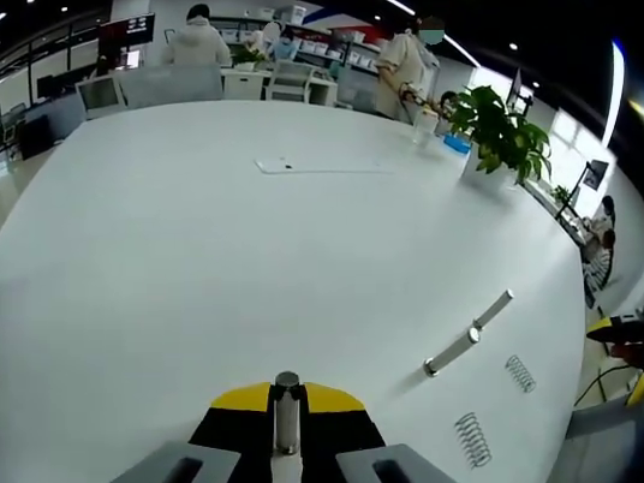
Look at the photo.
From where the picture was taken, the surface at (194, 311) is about 7 in away.
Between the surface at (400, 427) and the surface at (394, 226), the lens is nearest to the surface at (400, 427).
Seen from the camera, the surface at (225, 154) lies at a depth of 16 in.
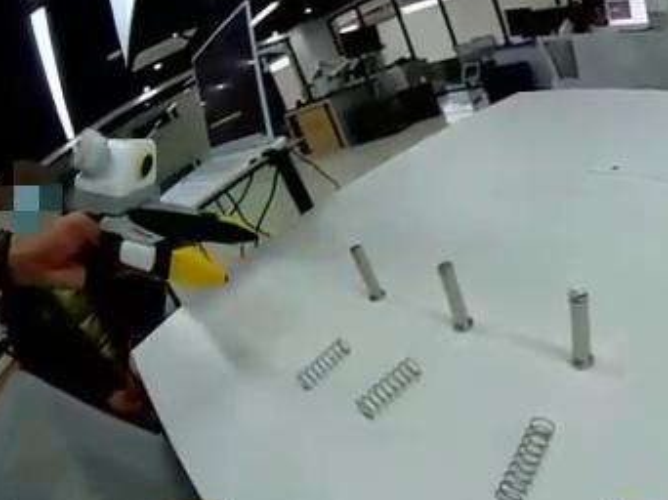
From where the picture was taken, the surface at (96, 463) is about 11 in away.
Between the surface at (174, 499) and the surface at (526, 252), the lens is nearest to the surface at (174, 499).
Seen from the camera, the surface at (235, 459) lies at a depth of 12 in.
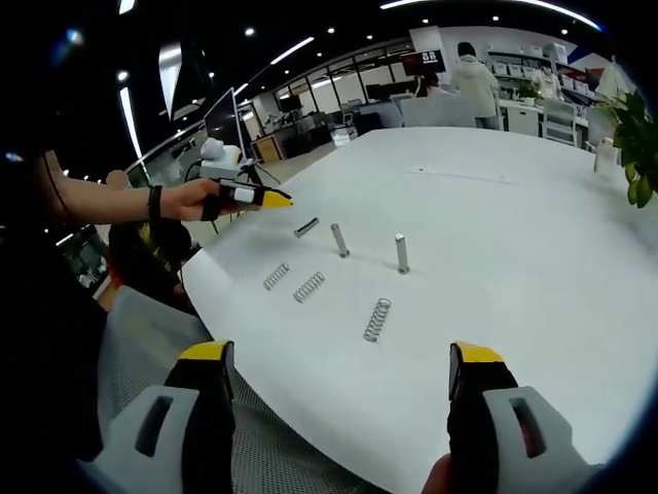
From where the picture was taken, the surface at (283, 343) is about 10 in away.
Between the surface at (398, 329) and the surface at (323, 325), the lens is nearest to the surface at (398, 329).
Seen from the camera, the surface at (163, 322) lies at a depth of 11 in.
